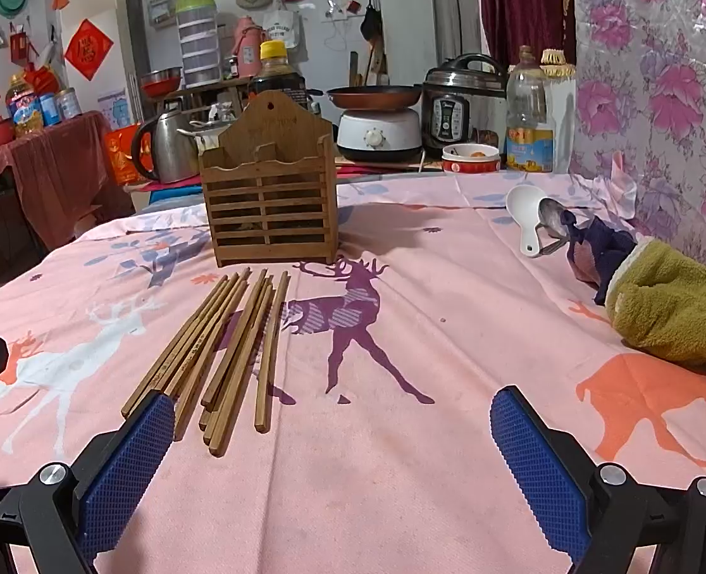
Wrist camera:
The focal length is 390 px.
Prompt: Find out if the dark cloth located at [601, 250] is farther than 120 mm from the camera
Return a boolean.
Response: True

Prompt: Report the depth value at the metal spoon located at [551, 222]. In mm, please. Digits only.
Response: 460

Prompt: Would the spot at pixel [519, 183] be farther from the viewpoint than the holder located at [269, 200]? Return a boolean.
Response: True

Prompt: Is the spot at pixel [377, 462] nearer the camera than the spot at pixel [122, 149] is? Return a boolean.
Response: True

